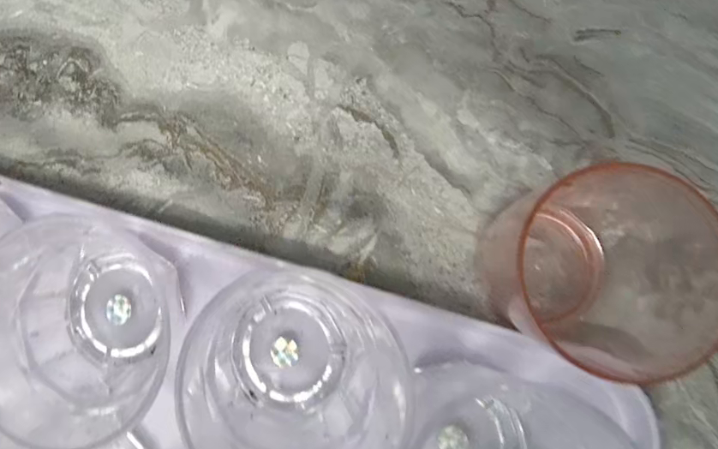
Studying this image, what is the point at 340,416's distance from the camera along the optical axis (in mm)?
295

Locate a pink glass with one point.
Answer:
(626, 272)

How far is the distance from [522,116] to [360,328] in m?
0.130

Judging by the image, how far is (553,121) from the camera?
32.3cm

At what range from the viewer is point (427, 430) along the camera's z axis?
0.302m

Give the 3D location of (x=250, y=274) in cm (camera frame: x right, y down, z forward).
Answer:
(-5.6, 2.3, 28.9)

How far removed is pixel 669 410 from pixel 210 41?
28.0cm

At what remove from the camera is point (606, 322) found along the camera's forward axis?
1.012ft

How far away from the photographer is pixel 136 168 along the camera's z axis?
0.954ft

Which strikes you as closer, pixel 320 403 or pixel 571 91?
pixel 320 403

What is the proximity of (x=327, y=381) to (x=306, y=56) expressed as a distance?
0.514ft

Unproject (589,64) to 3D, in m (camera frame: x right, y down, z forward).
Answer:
(0.111, -0.078, 0.327)

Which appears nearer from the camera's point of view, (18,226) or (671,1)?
(18,226)

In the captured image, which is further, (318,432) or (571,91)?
(571,91)

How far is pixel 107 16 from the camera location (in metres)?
0.292

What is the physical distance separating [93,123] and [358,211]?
149 mm

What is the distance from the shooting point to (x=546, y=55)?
32.5 cm

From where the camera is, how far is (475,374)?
0.308 meters
